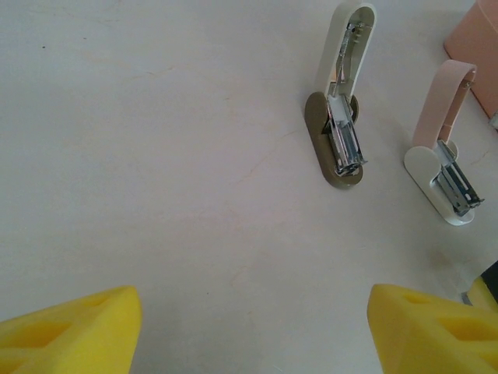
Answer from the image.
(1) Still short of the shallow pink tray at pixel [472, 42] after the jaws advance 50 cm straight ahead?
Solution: No
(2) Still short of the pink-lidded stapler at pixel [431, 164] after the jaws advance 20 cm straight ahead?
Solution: No
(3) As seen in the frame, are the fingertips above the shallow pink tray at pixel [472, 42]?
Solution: No
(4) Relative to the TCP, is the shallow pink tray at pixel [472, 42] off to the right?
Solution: Yes
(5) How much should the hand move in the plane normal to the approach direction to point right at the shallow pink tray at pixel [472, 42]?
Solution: 20.5 cm to the right; 7.1 cm up
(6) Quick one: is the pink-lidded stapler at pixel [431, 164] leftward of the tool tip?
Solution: No
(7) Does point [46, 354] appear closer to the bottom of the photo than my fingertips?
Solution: Yes
